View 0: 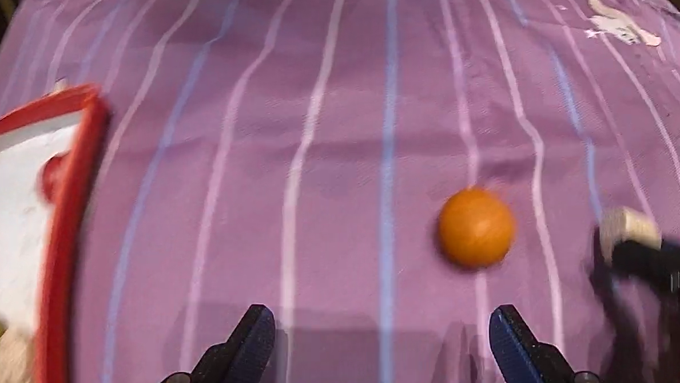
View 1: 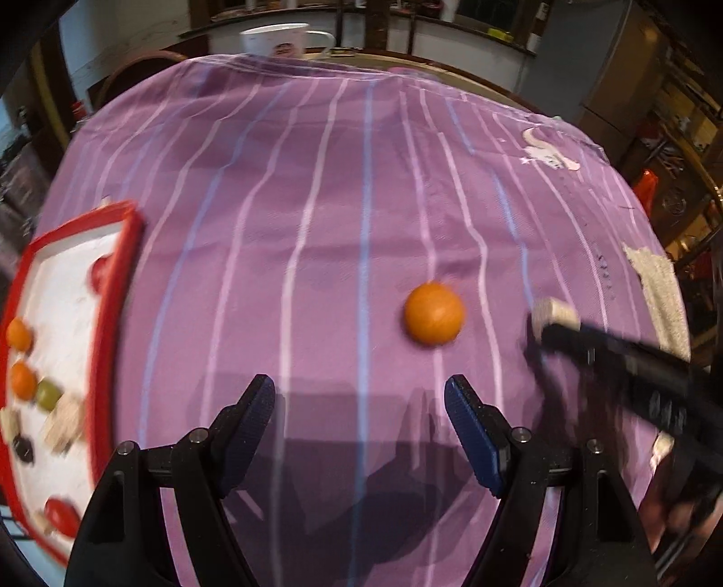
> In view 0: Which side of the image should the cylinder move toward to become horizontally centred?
Left
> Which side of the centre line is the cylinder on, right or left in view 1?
Right
